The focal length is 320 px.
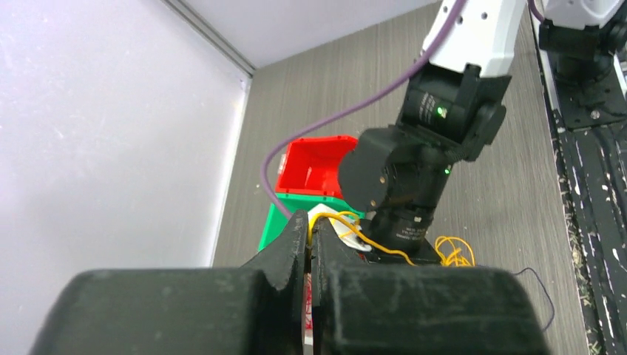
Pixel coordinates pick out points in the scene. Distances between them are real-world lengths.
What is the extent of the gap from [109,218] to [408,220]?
589mm

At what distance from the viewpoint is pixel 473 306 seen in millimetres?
32

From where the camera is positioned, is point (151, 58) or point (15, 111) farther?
point (151, 58)

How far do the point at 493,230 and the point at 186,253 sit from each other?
25.39 inches

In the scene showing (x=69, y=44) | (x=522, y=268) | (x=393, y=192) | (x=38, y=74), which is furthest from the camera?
(x=69, y=44)

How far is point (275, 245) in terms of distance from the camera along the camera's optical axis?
10.1 cm

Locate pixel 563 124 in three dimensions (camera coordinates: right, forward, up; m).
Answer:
(0.380, 0.480, 0.083)

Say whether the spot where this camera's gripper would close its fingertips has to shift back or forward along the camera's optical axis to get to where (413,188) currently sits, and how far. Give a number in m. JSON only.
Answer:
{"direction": "forward", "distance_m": 0.136}

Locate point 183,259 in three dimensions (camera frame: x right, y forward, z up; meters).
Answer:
(-0.305, 0.751, -0.190)

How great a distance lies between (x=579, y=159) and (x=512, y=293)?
556 millimetres

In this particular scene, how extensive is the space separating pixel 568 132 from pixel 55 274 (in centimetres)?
86.2

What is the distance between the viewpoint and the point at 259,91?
0.937m

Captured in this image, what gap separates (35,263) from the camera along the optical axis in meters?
0.528

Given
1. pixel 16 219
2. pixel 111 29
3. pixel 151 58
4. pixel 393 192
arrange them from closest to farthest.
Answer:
pixel 393 192 < pixel 16 219 < pixel 111 29 < pixel 151 58

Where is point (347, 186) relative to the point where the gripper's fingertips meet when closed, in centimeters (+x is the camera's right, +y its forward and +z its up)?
(3.3, 13.5, 1.1)

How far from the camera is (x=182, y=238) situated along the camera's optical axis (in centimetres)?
75.3

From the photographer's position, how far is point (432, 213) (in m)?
0.326

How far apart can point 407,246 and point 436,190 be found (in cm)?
6.6

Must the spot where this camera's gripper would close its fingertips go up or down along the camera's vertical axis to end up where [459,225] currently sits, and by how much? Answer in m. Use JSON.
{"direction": "down", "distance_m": 0.055}

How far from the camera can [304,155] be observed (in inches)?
27.59

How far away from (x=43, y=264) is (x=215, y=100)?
0.540 metres

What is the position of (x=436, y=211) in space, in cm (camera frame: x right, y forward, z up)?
(20.8, 53.7, -5.5)

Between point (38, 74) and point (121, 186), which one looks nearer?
point (38, 74)

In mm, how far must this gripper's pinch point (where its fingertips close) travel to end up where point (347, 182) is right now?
140

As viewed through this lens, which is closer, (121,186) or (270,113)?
(121,186)

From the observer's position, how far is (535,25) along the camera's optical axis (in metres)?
0.557

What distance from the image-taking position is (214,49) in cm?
90.1
